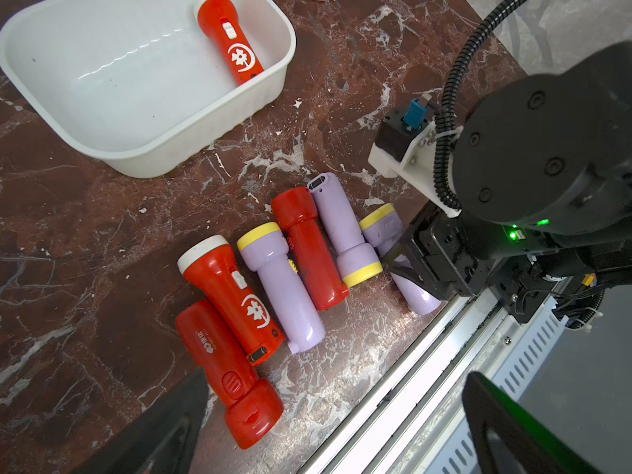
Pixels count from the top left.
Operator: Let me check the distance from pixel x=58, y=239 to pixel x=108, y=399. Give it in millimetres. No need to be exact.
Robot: 149 mm
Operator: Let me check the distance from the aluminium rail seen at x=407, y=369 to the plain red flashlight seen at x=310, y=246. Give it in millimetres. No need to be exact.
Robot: 173 mm
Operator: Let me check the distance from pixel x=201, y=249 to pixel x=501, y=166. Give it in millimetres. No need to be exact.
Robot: 229 mm
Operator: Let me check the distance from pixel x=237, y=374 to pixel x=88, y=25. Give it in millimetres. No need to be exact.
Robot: 353 mm
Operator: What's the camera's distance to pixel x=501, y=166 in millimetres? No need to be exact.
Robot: 112 mm
